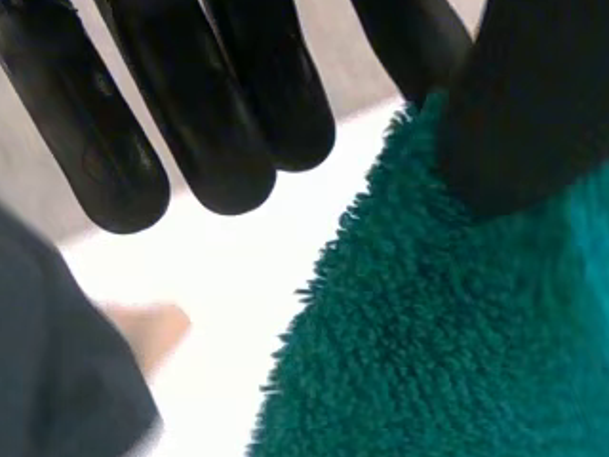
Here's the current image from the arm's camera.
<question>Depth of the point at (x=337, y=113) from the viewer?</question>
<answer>about 76.0 cm</answer>
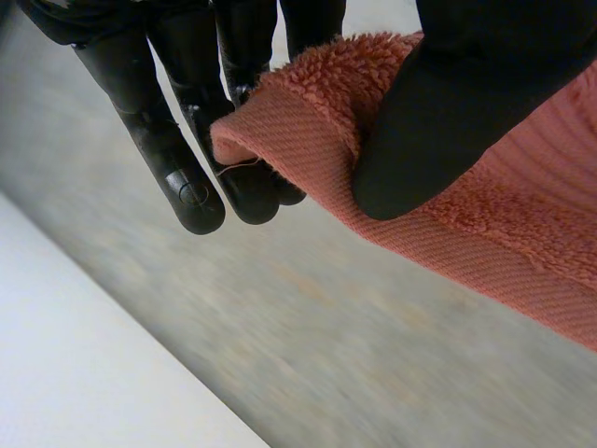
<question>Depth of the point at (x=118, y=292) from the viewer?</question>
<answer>about 70.0 cm</answer>
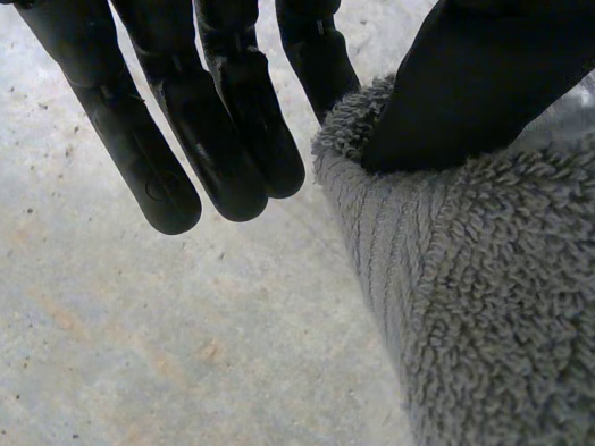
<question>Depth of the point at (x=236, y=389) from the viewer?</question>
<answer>about 63.6 cm</answer>
